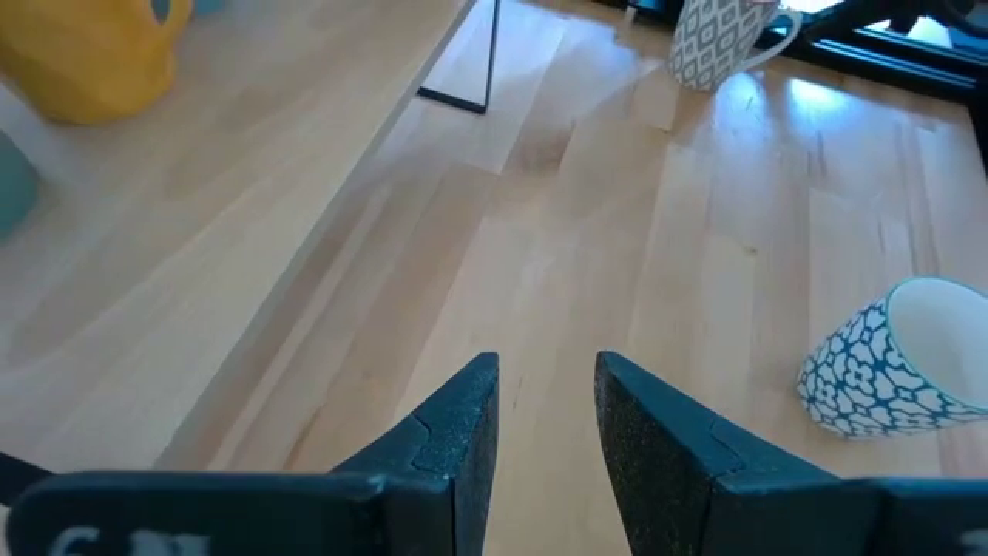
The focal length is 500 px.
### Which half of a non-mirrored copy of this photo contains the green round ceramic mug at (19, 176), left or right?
left

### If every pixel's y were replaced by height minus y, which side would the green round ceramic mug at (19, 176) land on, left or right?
left

